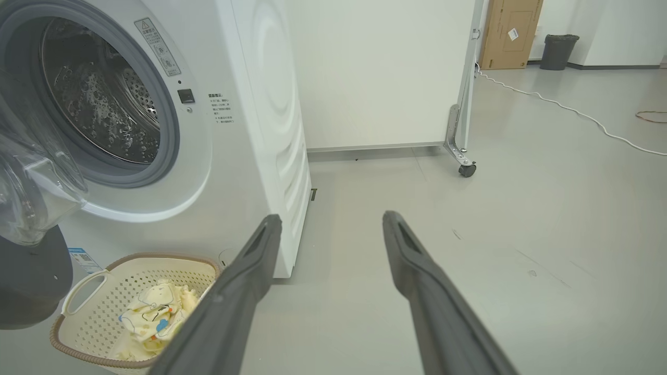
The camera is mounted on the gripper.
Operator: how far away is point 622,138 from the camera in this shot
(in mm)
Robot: I'd say 1140 millimeters.
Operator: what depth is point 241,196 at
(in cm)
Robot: 49 centimeters from the camera.
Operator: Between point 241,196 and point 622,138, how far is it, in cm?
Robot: Straight line: 166 centimeters.
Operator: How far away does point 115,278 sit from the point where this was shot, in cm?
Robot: Somewhere near 56 centimeters.
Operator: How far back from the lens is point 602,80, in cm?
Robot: That's 198 centimeters.
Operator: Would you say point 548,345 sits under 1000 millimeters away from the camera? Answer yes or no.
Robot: Yes
